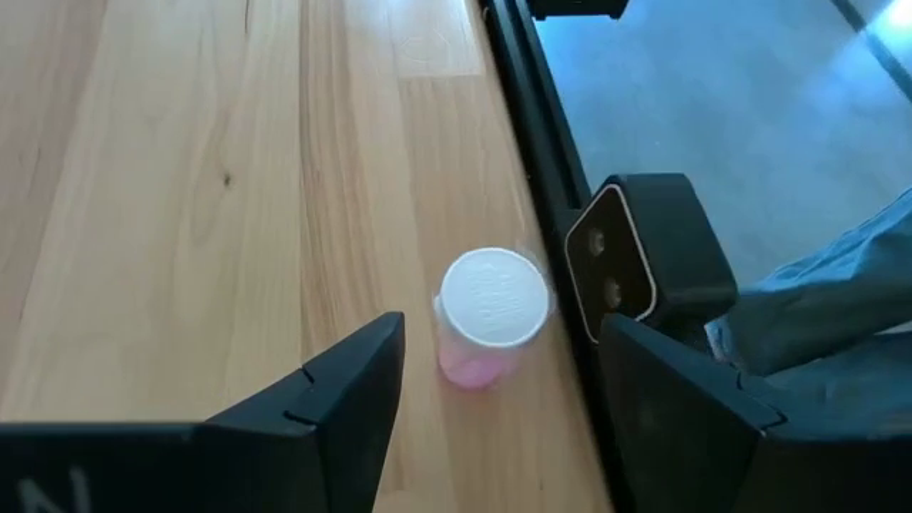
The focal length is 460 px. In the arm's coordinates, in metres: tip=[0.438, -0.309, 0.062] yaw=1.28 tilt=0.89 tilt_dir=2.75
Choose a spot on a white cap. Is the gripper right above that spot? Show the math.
White cap: at (495, 298)
Where the gripper would land: (502, 341)
Offset right in the image ≈ -0.001 m
Offset up in the image ≈ 0.011 m
Image right, in the arm's axes = (cos(yaw), sin(yaw)) = (cos(1.28), sin(1.28)) = (0.287, 0.958)
Image up, in the arm's axes = (-sin(yaw), cos(yaw)) = (-0.958, 0.287)
Move = offset right · image right + offset up · image up = -0.001 · (0.287, 0.958) + 0.011 · (-0.958, 0.287) = (-0.011, 0.002) m
Target = tip + move = (0.438, -0.309) + (-0.011, 0.002) = (0.427, -0.307) m
Length of the move = √((-0.011)² + 0.002²) = 0.011 m
Lined up (within 0.02 m)? 0.011 < 0.02, so yes
